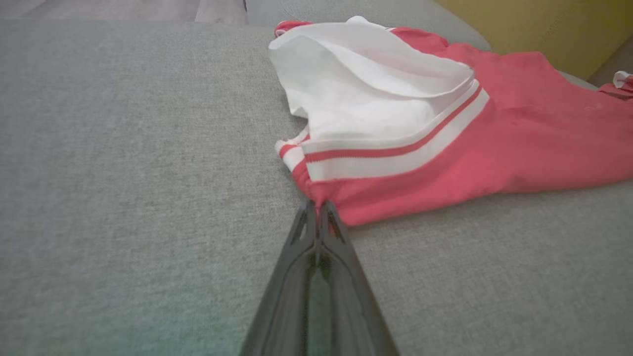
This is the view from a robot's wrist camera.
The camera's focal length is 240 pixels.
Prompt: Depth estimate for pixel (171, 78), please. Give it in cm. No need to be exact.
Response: 16

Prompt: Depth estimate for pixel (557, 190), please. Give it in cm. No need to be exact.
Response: 15

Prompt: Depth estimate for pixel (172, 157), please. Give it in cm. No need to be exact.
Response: 12

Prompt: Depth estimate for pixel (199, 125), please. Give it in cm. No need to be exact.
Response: 13

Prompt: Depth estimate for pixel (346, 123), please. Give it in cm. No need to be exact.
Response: 12

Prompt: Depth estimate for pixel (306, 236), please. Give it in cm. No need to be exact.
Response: 8

